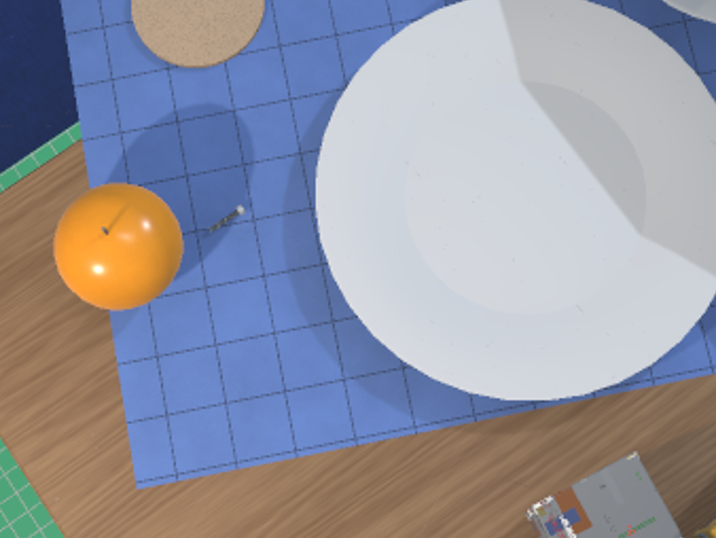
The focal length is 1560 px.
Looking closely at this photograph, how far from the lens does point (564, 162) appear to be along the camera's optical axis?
3.243 ft

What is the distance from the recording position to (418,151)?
995mm

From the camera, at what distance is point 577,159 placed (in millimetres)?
988

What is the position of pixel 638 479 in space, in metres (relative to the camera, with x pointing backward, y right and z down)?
(-0.874, 0.158, 0.118)

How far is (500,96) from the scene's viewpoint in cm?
100.0

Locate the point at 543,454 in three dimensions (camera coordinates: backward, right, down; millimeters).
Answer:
(-954, 114, 113)

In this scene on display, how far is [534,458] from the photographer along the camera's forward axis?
95.4cm

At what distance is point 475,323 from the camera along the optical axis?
966 mm

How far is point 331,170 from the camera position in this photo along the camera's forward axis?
3.220 feet

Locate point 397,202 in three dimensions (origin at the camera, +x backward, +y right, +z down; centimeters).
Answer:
(-98.7, 2.5, -4.2)

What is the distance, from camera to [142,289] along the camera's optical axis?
0.935 meters

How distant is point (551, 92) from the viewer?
99.9 centimetres
